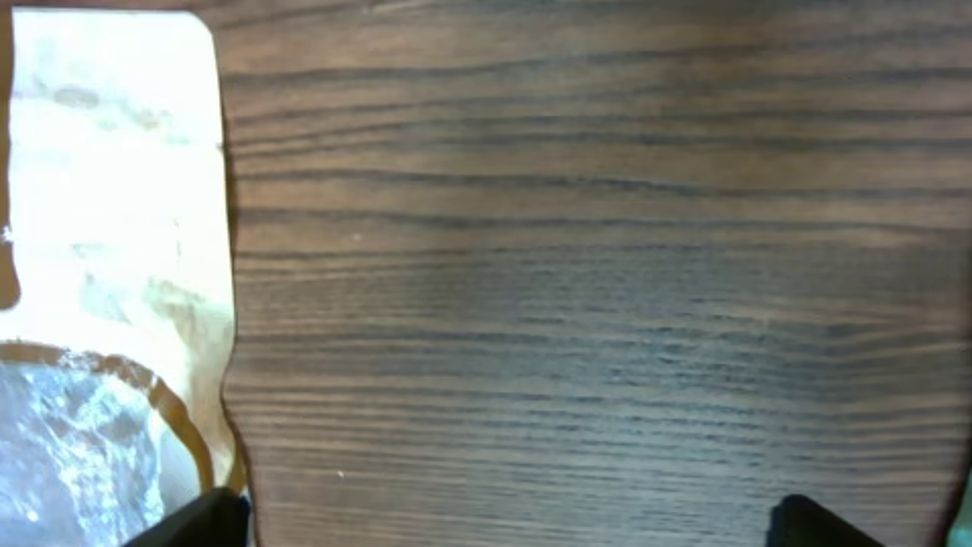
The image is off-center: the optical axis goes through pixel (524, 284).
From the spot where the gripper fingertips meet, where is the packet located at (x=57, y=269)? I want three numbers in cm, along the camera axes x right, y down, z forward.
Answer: (-12.4, -3.9, 7.9)
